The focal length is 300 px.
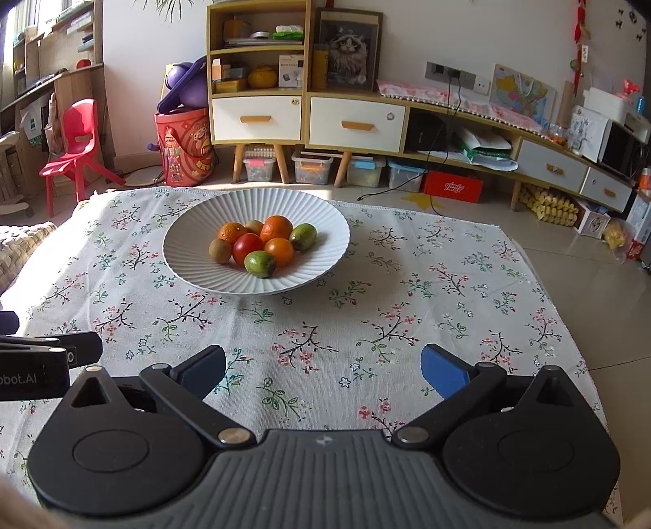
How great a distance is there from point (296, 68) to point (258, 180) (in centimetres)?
51.3

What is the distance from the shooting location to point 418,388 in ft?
0.772

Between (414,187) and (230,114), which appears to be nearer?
(230,114)

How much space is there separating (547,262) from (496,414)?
132.2 cm

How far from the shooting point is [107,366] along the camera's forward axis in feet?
0.718

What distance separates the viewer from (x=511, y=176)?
1.090 metres

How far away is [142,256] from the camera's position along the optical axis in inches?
13.44

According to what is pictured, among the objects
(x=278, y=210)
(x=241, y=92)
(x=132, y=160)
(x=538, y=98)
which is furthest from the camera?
(x=132, y=160)

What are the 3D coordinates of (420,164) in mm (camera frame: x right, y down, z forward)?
(418, -480, 1189)

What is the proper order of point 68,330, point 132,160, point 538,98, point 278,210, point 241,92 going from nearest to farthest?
1. point 68,330
2. point 278,210
3. point 241,92
4. point 538,98
5. point 132,160

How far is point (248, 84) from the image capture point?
1.049 metres

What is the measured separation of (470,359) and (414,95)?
1110mm

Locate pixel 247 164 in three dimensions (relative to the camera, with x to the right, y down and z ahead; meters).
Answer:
(-0.323, -0.478, 1.205)

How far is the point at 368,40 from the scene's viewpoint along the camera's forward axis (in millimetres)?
989

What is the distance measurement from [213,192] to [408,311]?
0.355m

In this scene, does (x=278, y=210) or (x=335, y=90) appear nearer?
(x=278, y=210)

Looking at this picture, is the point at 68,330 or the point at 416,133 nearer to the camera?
the point at 68,330

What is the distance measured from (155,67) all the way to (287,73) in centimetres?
72.1

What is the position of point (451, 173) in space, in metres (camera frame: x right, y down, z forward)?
(0.562, -0.449, 1.187)

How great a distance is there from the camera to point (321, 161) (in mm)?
1192

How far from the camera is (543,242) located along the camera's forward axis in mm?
1107

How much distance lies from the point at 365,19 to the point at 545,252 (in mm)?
1272

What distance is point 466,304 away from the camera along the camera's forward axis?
1.041ft
